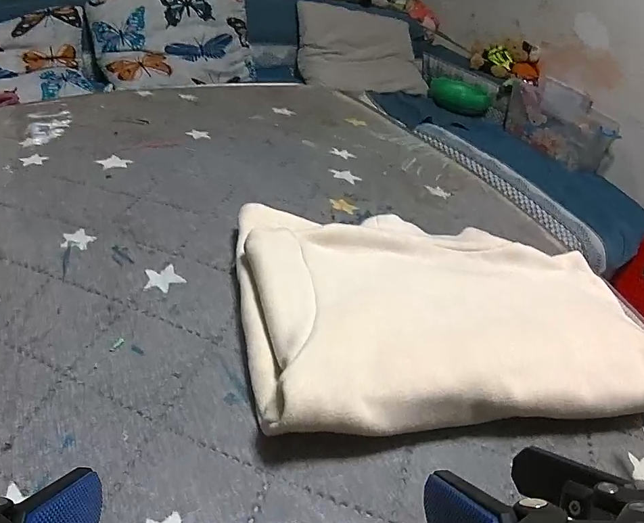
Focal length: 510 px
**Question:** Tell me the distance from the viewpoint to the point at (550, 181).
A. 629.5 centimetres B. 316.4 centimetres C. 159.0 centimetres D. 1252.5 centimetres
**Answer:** C

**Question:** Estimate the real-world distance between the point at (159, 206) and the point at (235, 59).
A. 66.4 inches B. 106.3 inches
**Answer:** A

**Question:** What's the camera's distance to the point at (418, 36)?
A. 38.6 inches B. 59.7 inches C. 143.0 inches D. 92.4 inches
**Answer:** D

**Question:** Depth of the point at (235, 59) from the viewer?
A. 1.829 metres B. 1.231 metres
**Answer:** A

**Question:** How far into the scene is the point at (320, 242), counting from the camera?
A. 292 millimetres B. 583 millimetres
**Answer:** A

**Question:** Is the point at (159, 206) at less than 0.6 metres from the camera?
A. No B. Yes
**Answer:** B

